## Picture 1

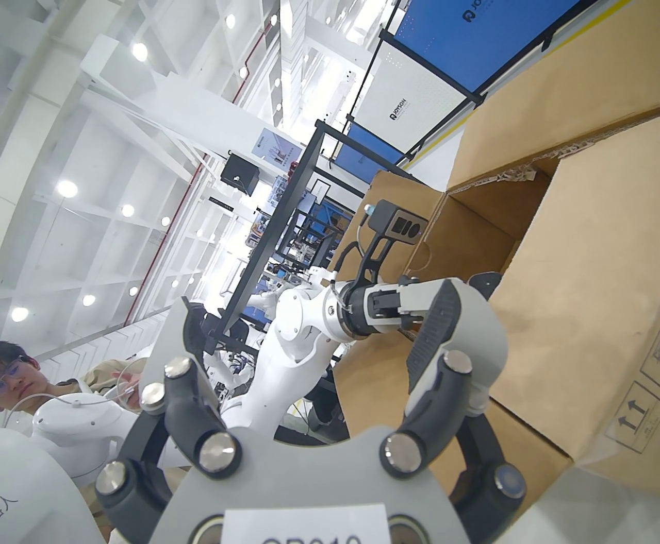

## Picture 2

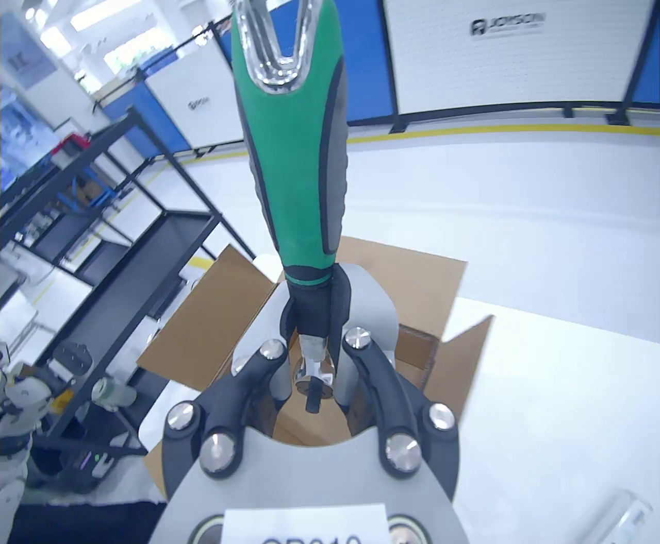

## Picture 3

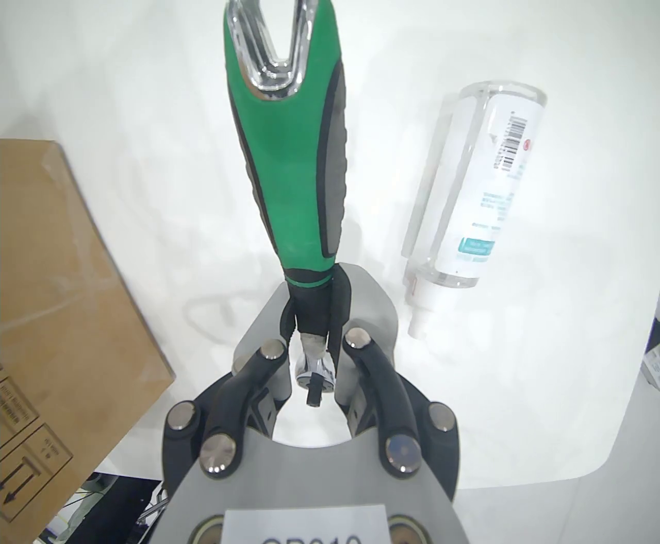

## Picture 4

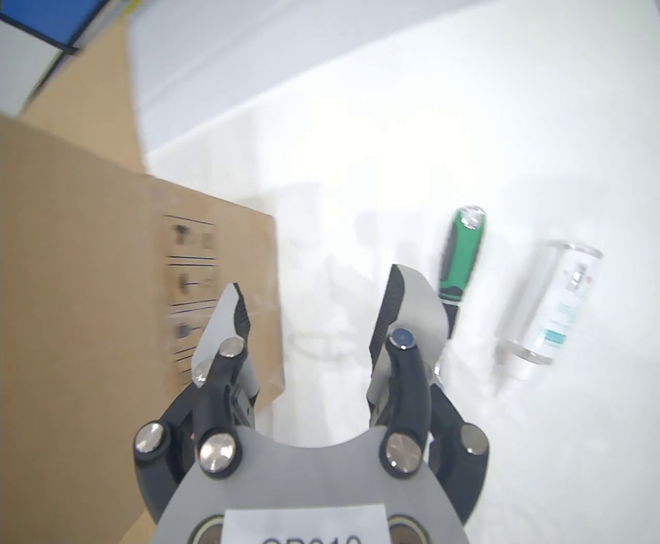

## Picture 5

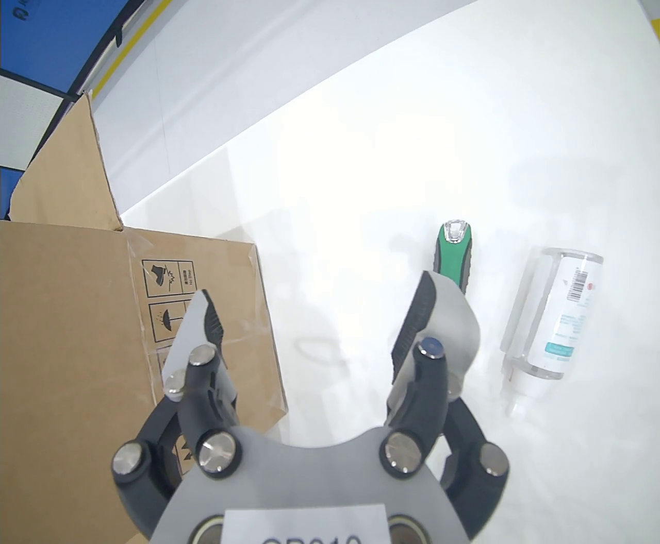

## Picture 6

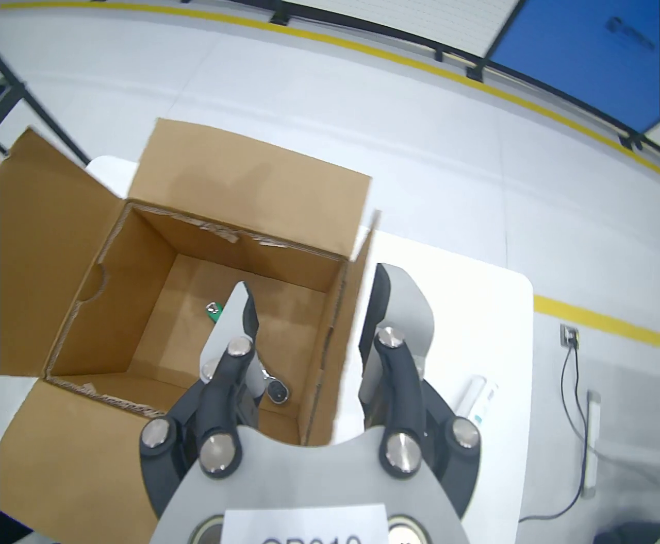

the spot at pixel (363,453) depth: 2.5 in
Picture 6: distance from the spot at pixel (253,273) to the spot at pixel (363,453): 16.4 in
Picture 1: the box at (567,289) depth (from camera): 6.3 in
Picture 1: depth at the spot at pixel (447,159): 93.4 in
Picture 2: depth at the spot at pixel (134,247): 36.4 in
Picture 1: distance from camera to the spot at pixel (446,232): 15.7 in
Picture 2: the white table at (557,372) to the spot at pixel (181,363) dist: 23.3 in
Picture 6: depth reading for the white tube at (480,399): 16.3 in
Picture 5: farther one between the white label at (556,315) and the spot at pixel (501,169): the spot at pixel (501,169)
